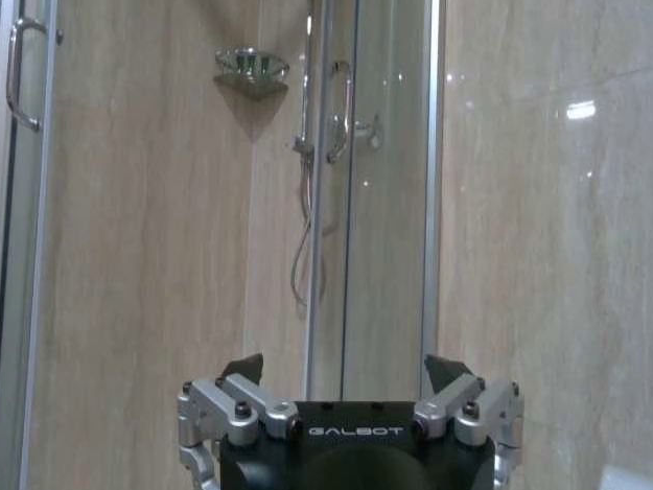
foreground pick, pixel (69, 103) vs pixel (288, 73) - pixel (69, 103)
pixel (462, 27) range from camera - 91.9 centimeters
greater camera distance (pixel (492, 106), pixel (144, 67)) - pixel (144, 67)
range pixel (492, 106) to pixel (301, 17) - 83.8 centimeters
pixel (115, 205) depth (from camera) - 110.6 centimeters
pixel (301, 17) depth - 136.8 centimeters
